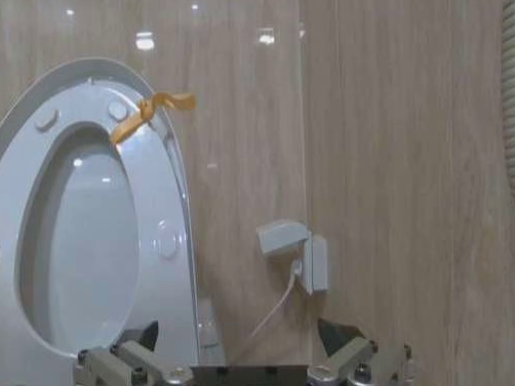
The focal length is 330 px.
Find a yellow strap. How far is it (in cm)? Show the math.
Position in the image: (181, 101)
Opposite edges: (113, 131), (189, 93)
Size in the image = sqrt((189 - 113)^2 + (131 - 93)^2) = 85 px
Physical size: about 14.3 cm
Distance from the camera = focal length * physical size / size in the image = 330 * 14.3 / 85 = 55.5 cm
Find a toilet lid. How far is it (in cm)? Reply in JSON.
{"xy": [76, 231], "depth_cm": 59.6}
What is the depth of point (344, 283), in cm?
69.4
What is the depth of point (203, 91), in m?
0.851
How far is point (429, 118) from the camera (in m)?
0.396
